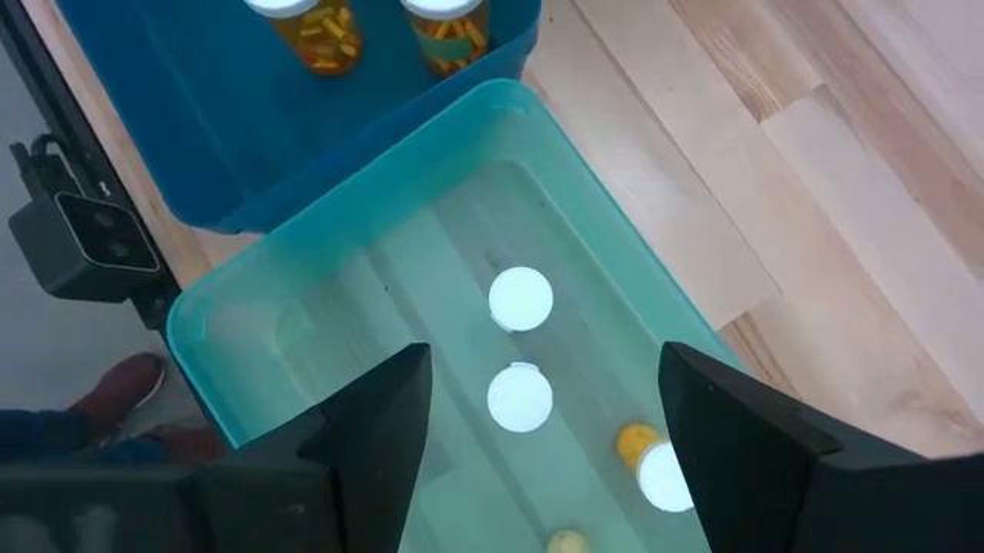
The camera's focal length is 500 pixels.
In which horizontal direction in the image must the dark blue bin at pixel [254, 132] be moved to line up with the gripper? right
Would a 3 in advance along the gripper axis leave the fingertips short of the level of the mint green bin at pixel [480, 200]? yes
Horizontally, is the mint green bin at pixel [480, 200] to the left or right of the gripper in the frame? left
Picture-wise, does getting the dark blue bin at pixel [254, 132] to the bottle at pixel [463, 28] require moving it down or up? up
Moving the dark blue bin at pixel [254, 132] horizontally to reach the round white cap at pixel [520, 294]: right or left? right
